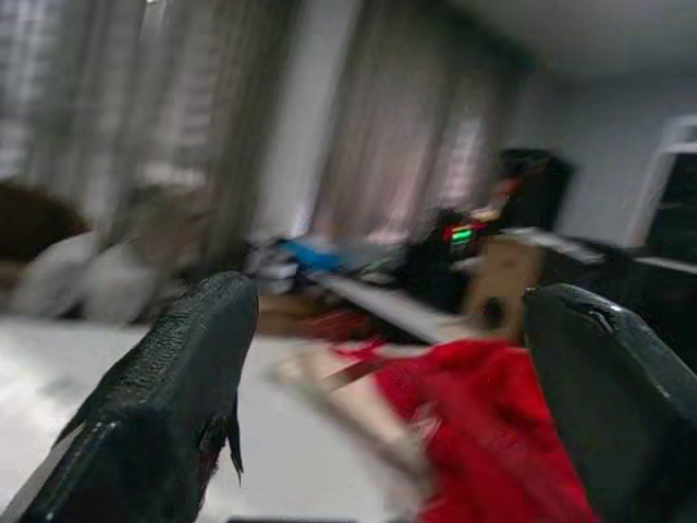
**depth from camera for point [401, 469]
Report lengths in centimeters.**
Depth: 53.0 cm.

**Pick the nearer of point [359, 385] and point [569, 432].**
Point [569, 432] is closer to the camera.

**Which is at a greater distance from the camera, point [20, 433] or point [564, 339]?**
That's point [20, 433].

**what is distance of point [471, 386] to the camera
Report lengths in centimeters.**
About 58.9 cm.

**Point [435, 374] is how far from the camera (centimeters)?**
Depth: 67.3 cm.

